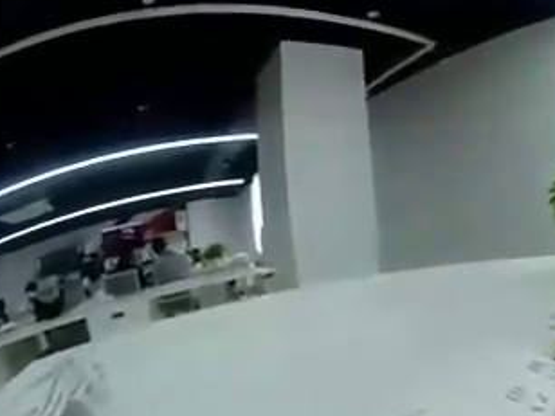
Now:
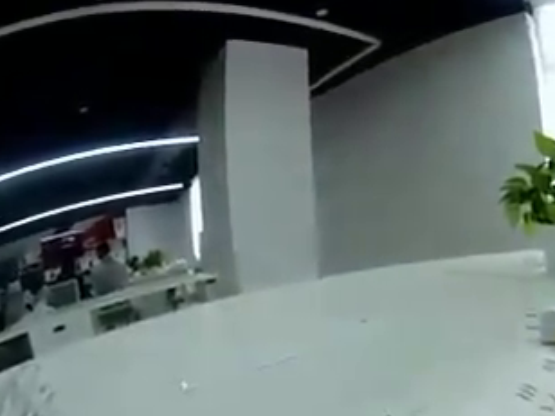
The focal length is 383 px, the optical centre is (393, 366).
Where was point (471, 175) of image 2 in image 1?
[528, 177]
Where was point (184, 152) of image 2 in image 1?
[245, 148]
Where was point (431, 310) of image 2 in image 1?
[466, 311]
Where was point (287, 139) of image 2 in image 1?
[345, 138]
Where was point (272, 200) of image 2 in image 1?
[332, 198]
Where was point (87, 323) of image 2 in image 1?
[145, 311]
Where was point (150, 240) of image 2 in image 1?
[211, 233]
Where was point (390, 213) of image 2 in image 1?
[448, 213]
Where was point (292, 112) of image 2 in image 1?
[349, 112]
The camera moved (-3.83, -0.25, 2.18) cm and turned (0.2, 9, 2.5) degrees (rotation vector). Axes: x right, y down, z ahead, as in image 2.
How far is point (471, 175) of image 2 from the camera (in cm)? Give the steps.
Same point in image 1: (528, 177)
Lens distortion: too large to triangulate
Depth: about 244.3 cm
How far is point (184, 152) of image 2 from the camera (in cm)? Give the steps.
Same point in image 1: (245, 148)
Lens distortion: too large to triangulate
Depth: about 391.9 cm
